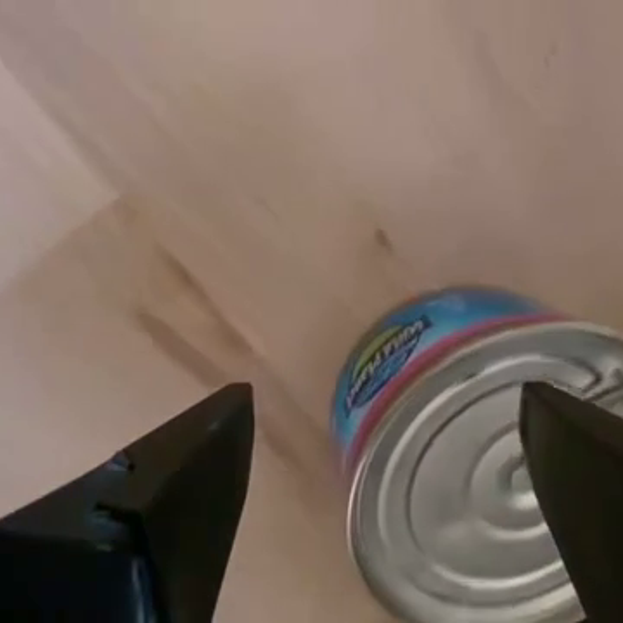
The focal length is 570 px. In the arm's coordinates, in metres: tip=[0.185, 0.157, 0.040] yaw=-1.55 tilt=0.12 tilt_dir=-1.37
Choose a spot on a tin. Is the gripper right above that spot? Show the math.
Tin: pixel (452, 544)
Spot straight below the gripper: (375, 348)
Error right in the picture ≈ 0.015 m
Error up in the picture ≈ -0.041 m
Picture right, in the arm's axes = (cos(yaw), sin(yaw)) = (cos(-1.55), sin(-1.55)) = (0.021, -1.000)
Picture up, in the arm's axes = (-sin(yaw), cos(yaw)) = (1.000, 0.021)
Move = error right * picture right + error up * picture up = 0.015 * (0.021, -1.000) + (-0.041) * (1.000, 0.021) = (-0.041, -0.016) m
New position = tip + move = (0.185, 0.157) + (-0.041, -0.016) = (0.144, 0.141) m
Distance to move = sqrt((-0.041)^2 + (-0.016)^2) = 0.044 m
Lined up (within 0.02 m)? 0.044 >= 0.02, so no
